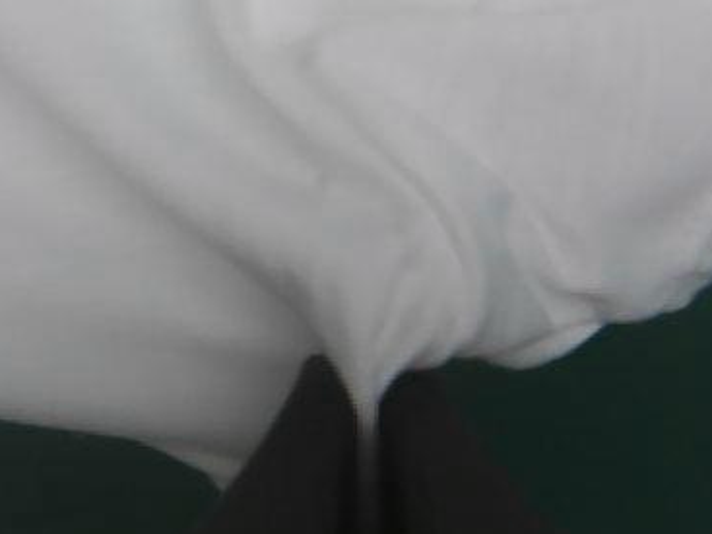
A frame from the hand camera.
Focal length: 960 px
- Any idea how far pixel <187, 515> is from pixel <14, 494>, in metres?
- about 0.039 m
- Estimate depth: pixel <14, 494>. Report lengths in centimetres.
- about 21.5 cm
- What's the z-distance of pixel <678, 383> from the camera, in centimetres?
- about 17.5 cm
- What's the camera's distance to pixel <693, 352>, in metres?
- about 0.172 m
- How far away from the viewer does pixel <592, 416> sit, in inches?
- about 7.1 in
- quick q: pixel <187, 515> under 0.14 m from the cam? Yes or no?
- no
